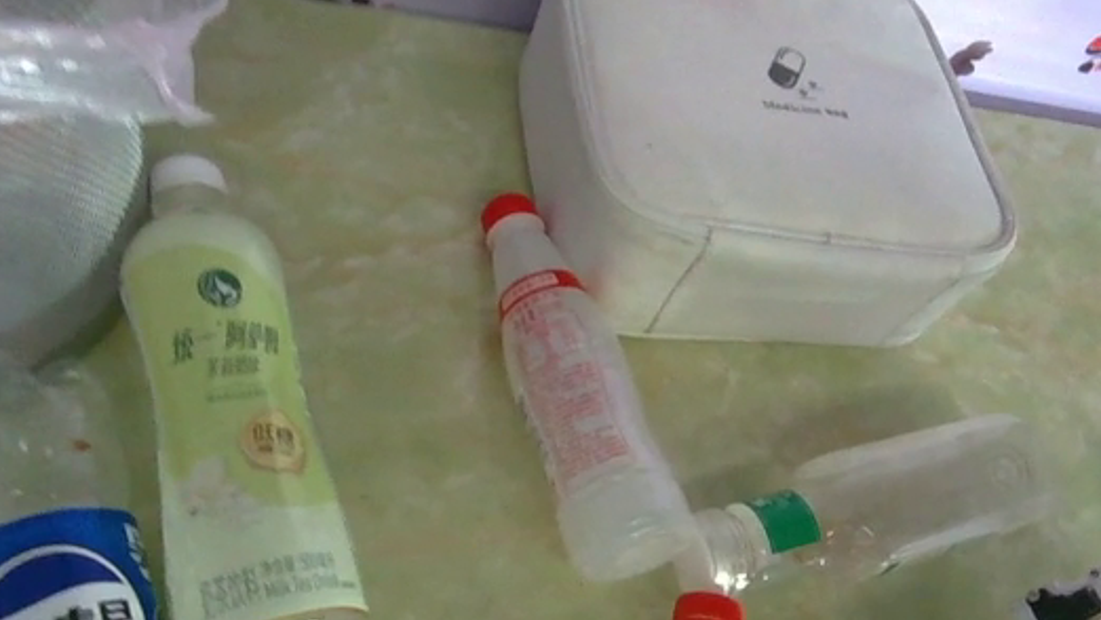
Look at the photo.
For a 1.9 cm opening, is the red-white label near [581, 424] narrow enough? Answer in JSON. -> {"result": false}
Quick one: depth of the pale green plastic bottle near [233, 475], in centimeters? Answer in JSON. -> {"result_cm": 28.9}
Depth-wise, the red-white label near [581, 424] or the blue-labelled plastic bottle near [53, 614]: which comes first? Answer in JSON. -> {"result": "blue-labelled plastic bottle"}
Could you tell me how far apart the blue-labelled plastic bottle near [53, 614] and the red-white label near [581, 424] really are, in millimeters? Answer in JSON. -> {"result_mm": 198}
